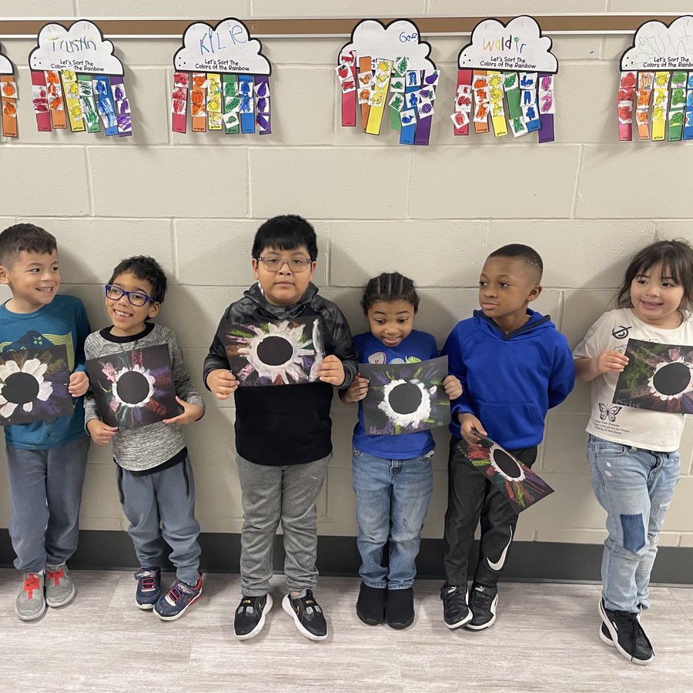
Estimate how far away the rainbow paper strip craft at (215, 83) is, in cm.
171.3
